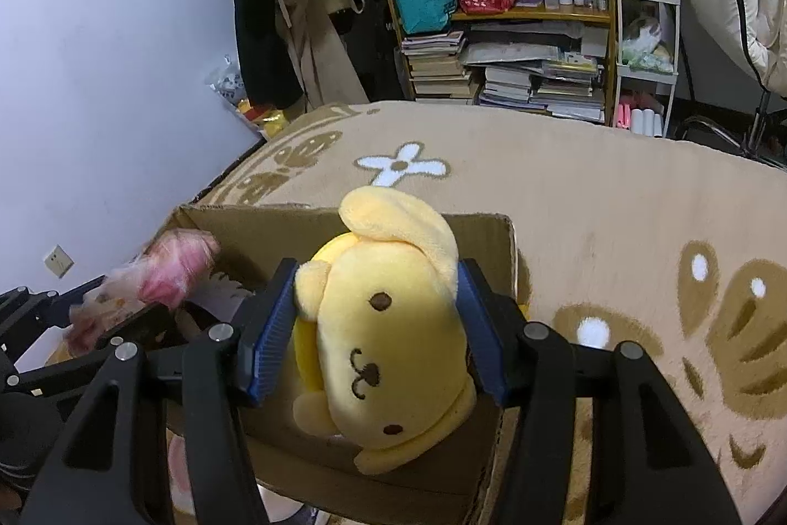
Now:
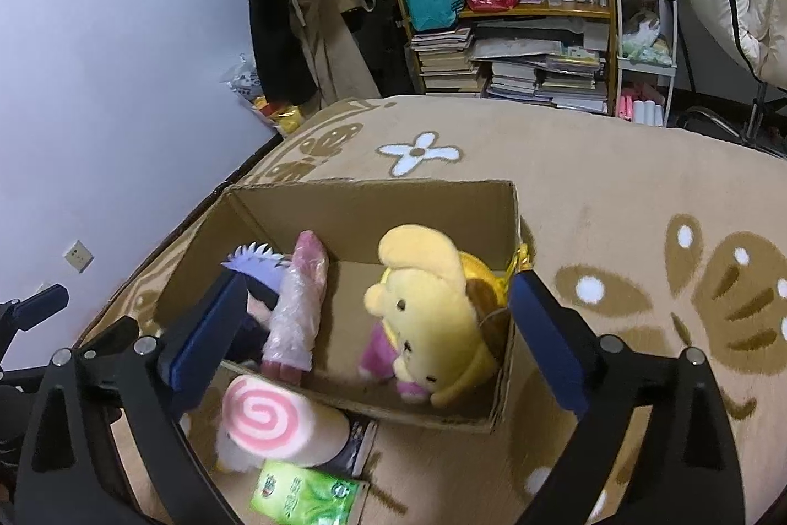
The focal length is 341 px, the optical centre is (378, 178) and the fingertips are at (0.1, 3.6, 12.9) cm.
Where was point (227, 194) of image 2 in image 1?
[176, 214]
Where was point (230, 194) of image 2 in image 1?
[180, 214]
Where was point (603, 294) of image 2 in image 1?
[608, 338]
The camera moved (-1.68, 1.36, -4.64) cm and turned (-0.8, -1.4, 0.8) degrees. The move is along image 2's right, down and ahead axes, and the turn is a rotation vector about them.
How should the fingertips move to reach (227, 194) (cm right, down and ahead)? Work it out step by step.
Same point in image 1: (176, 214)
Lens distortion: too large to triangulate
Depth by eye: about 28.8 cm
Right of the camera: about -13.8 cm
Down from the camera: about 1.4 cm
From the fingertips = (right, down, depth) - fingertips = (-13.8, 1.4, 28.8) - (0.1, 3.6, 12.9) = (-13.9, -2.2, 15.9) cm
Between the fingers? no
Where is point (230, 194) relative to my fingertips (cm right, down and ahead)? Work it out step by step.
Same point in image 1: (180, 214)
Lens distortion: too large to triangulate
Depth by eye: about 29.0 cm
Right of the camera: about -13.5 cm
Down from the camera: about 1.5 cm
From the fingertips = (right, down, depth) - fingertips = (-13.5, 1.5, 29.0) - (0.1, 3.6, 12.9) = (-13.6, -2.1, 16.1) cm
Between the fingers? no
